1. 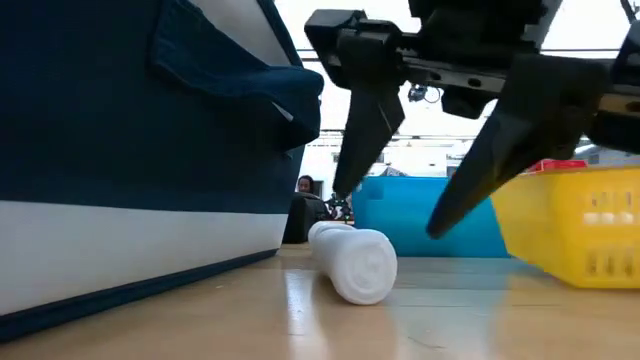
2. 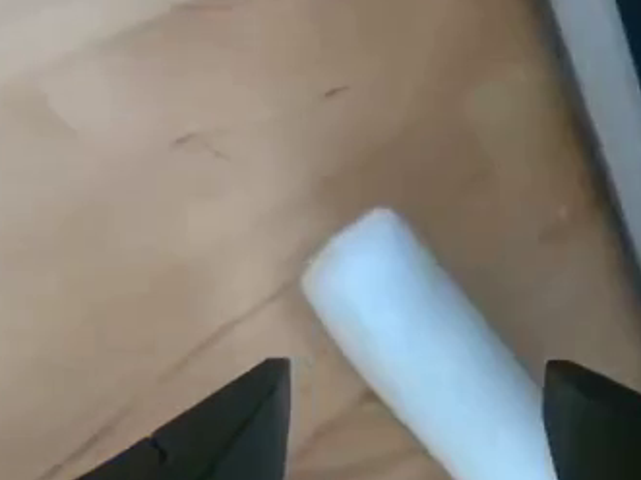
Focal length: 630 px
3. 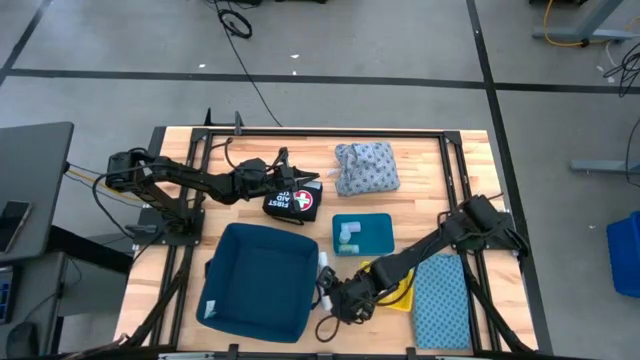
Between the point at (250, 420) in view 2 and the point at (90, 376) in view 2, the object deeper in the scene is the point at (90, 376) in view 2.
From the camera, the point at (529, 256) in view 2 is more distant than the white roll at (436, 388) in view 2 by 0.033m.
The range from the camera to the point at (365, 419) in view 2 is 0.141m.
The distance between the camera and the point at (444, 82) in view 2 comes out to 0.157m.
